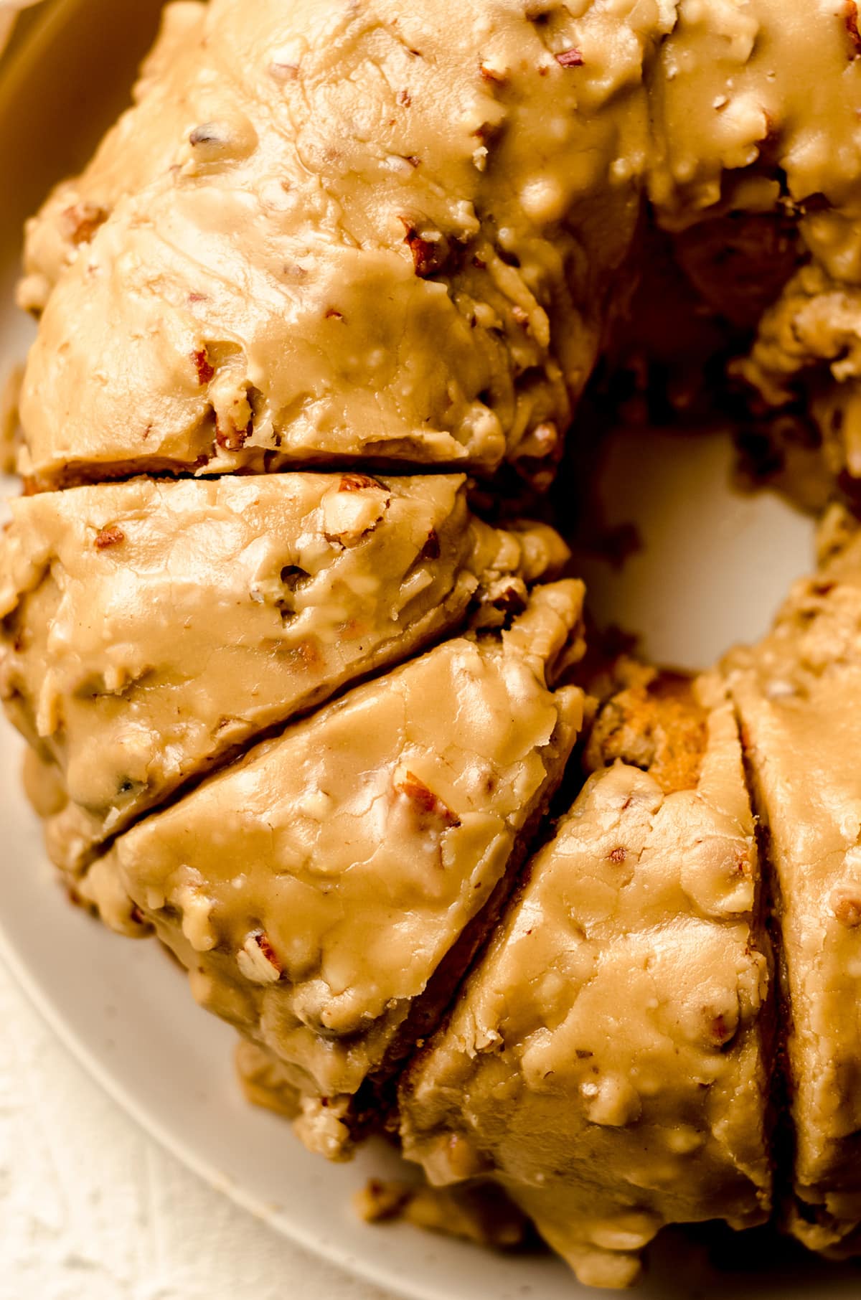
Q1. Compute the depth of the cake crumb at 446,1210 in camera coordinates.
(A) 17 cm
(B) 33 cm
A1. (B)

Q2. how far between the spot at pixel 186,796 and the triangular cake slice at 619,1010
(A) 7 cm
(B) 4 cm
A2. (A)

Q3. From the camera's point of view, is the triangular cake slice at 619,1010 more than 20 cm away?
(A) No
(B) Yes
A3. (B)

Q4. Report the depth value at the spot at pixel 272,148.
(A) 19 cm
(B) 12 cm
(C) 29 cm
A4. (C)

Q5. Camera-to-spot at pixel 717,257 range?
(A) 18 cm
(B) 32 cm
(C) 10 cm
(D) 56 cm
A5. (B)

Q6. what's the real distance the spot at pixel 717,257 to the cake crumb at 446,1210
(A) 51 cm
(B) 17 cm
(C) 9 cm
(D) 29 cm
A6. (B)

Q7. How far is the spot at pixel 272,148 to the spot at pixel 202,394?
(A) 6 cm
(B) 4 cm
(C) 8 cm
A7. (B)

